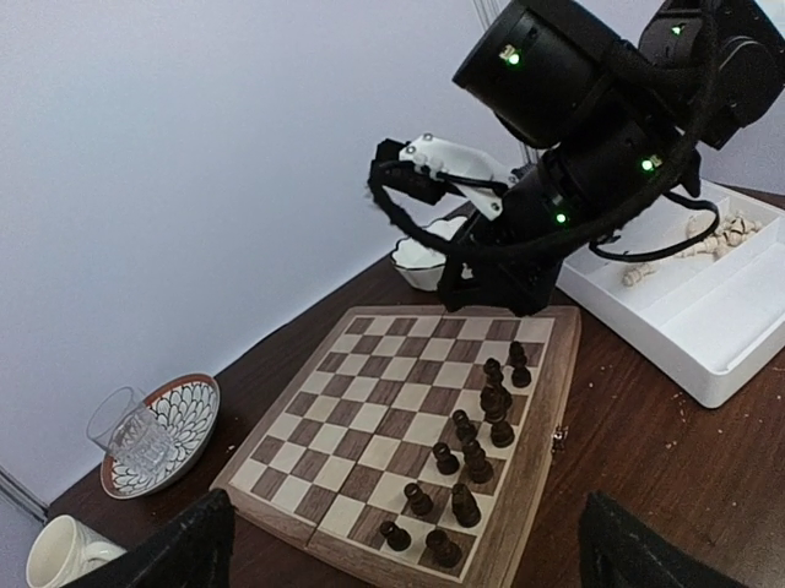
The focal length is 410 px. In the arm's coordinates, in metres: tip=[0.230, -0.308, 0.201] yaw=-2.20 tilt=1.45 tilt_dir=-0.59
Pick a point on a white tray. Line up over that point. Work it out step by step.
White tray: pixel (704, 317)
Spot straight below the gripper: below the image
Error right in the image: about 0.238 m
Error up in the image: about 0.217 m
Image right, in the arm's axes = (cos(yaw), sin(yaw)) = (cos(-2.20), sin(-2.20)) = (-0.589, -0.808)
Image up, in the arm's axes = (-sin(yaw), cos(yaw)) = (0.808, -0.589)
Move = error right * image right + error up * image up = 0.238 * (-0.589, -0.808) + 0.217 * (0.808, -0.589) = (0.035, -0.320) m
New position = tip + move = (0.230, -0.308) + (0.035, -0.320) = (0.265, -0.628) m
Distance to move = sqrt(0.035^2 + (-0.320)^2) = 0.322 m
Lined up to begin with (within 0.02 m)? 0.322 >= 0.02, so no
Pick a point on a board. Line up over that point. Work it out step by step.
Board: pixel (320, 472)
Spot straight below the gripper: below the image
Error right in the image: about -0.132 m
Error up in the image: about 0.151 m
Image right, in the arm's axes = (cos(yaw), sin(yaw)) = (cos(-2.20), sin(-2.20)) = (-0.589, -0.808)
Image up, in the arm's axes = (-sin(yaw), cos(yaw)) = (0.808, -0.589)
Move = error right * image right + error up * image up = -0.132 * (-0.589, -0.808) + 0.151 * (0.808, -0.589) = (0.200, 0.018) m
New position = tip + move = (0.230, -0.308) + (0.200, 0.018) = (0.430, -0.290) m
Distance to move = sqrt(0.200^2 + 0.018^2) = 0.201 m
Lined up to begin with (within 0.02 m)? 0.201 >= 0.02, so no
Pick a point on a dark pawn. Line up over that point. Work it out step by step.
Dark pawn: pixel (399, 539)
Spot straight below the gripper: below the image
Error right in the image: about -0.058 m
Error up in the image: about 0.075 m
Image right, in the arm's axes = (cos(yaw), sin(yaw)) = (cos(-2.20), sin(-2.20)) = (-0.589, -0.808)
Image up, in the arm's axes = (-sin(yaw), cos(yaw)) = (0.808, -0.589)
Move = error right * image right + error up * image up = -0.058 * (-0.589, -0.808) + 0.075 * (0.808, -0.589) = (0.095, 0.003) m
New position = tip + move = (0.230, -0.308) + (0.095, 0.003) = (0.325, -0.305) m
Distance to move = sqrt(0.095^2 + 0.003^2) = 0.095 m
Lined up to begin with (within 0.02 m)? 0.095 >= 0.02, so no
